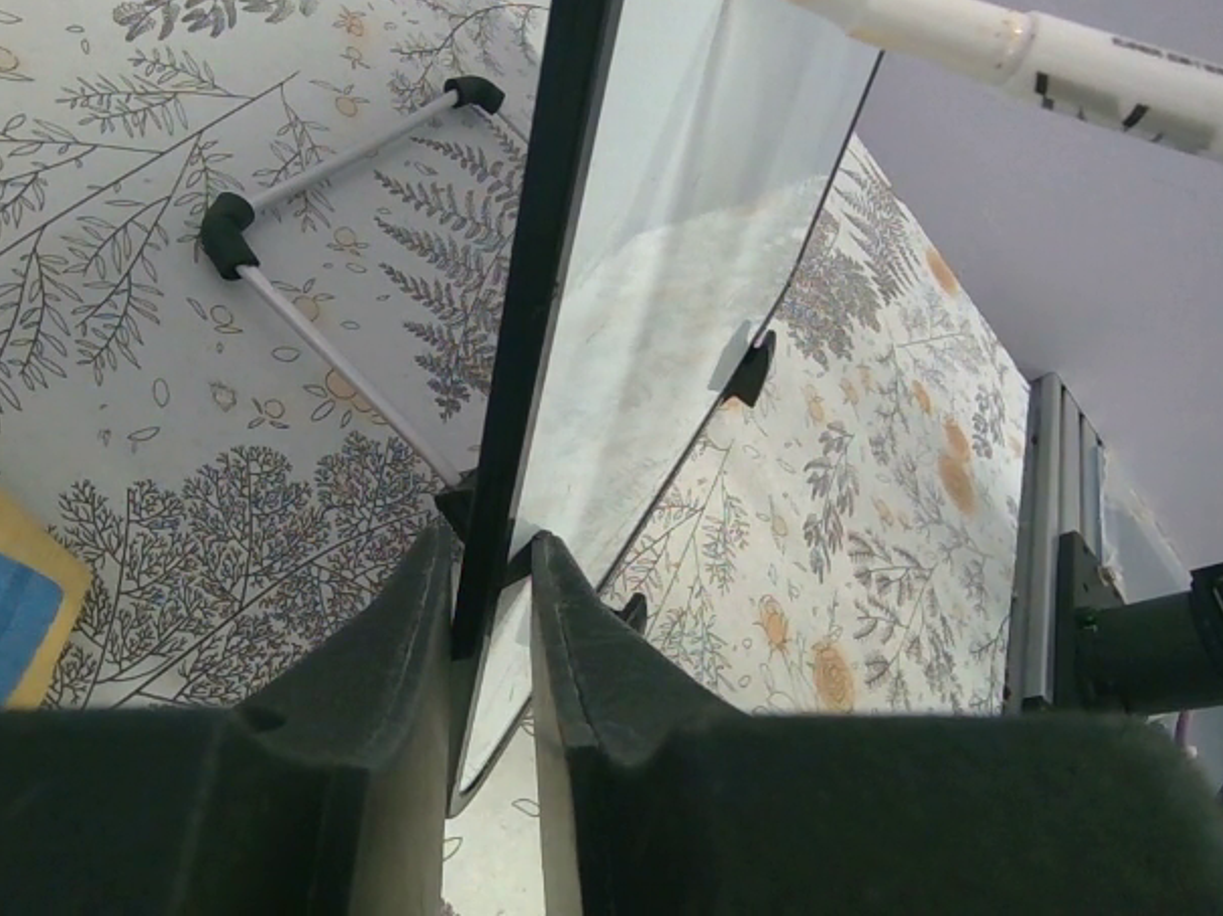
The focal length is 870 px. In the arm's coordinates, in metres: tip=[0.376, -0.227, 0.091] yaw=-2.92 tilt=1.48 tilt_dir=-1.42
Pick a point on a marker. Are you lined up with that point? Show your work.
Marker: pixel (1181, 102)
Spot straight below the gripper: (496, 549)
Offset right in the picture ≈ 0.024 m
Offset up in the picture ≈ 0.026 m
Picture right, in the arm's axes = (cos(yaw), sin(yaw)) = (cos(-2.92), sin(-2.92)) = (-0.976, -0.220)
Picture up, in the arm's axes = (-sin(yaw), cos(yaw)) = (0.220, -0.976)
Move = offset right · picture right + offset up · picture up = 0.024 · (-0.976, -0.220) + 0.026 · (0.220, -0.976) = (-0.018, -0.031) m
Target = tip + move = (0.376, -0.227) + (-0.018, -0.031) = (0.358, -0.258) m
Length of the move = √((-0.018)² + (-0.031)²) = 0.036 m
Lined up (within 0.02 m)? 0.036 ≥ 0.02, so no
